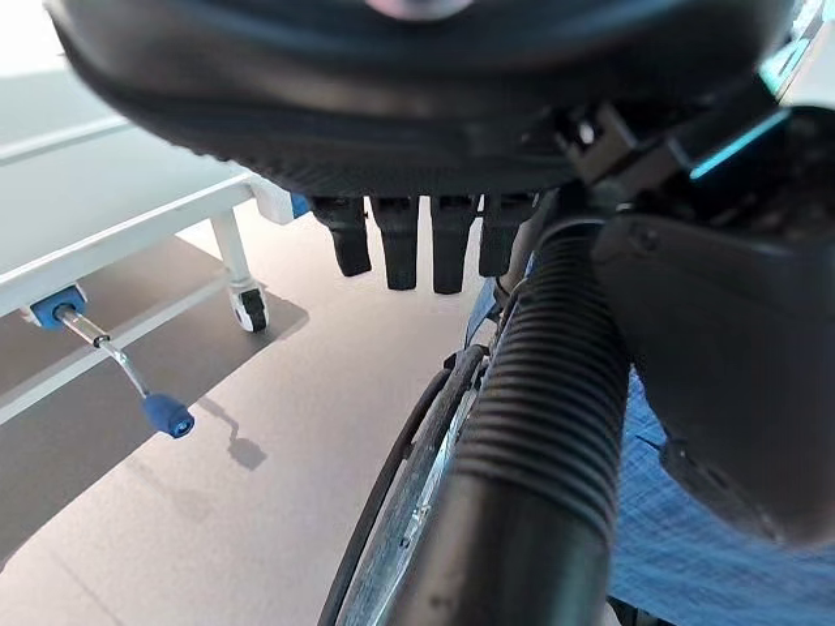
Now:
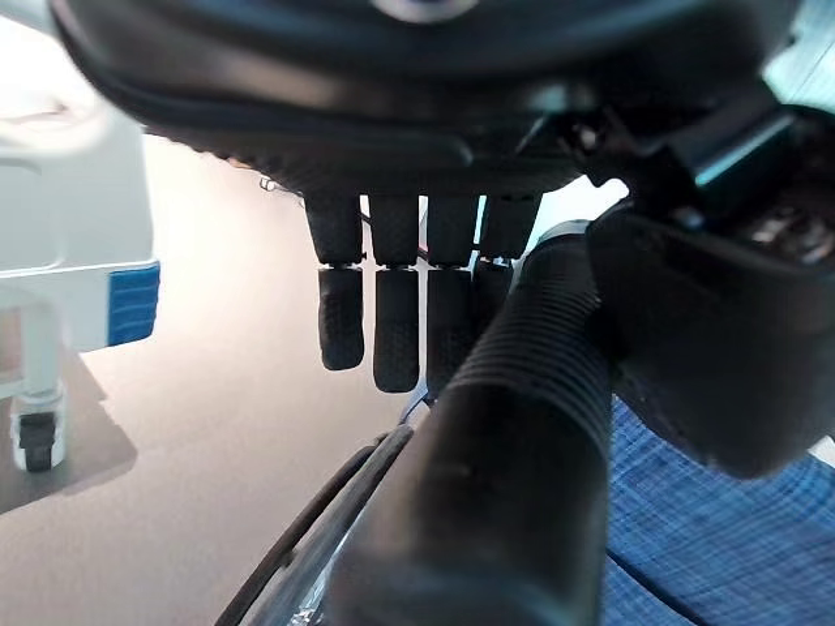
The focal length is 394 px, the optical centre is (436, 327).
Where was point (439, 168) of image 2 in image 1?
on the gripper
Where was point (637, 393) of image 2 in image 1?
on the gripper
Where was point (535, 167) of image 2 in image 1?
on the gripper
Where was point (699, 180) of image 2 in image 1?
on the gripper
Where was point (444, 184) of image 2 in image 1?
on the gripper
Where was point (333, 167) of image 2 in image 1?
on the gripper
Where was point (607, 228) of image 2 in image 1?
on the gripper
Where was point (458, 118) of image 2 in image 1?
on the gripper
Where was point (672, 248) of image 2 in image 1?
on the gripper
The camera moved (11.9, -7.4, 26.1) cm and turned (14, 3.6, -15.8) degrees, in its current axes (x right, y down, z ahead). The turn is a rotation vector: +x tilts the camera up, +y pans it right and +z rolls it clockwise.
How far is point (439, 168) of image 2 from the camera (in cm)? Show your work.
In image 1: it moves with the camera, so can't triangulate
Estimated depth ≈ 6.8 cm
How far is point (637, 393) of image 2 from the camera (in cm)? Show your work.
In image 1: it moves with the camera, so can't triangulate
Estimated depth ≈ 6.9 cm
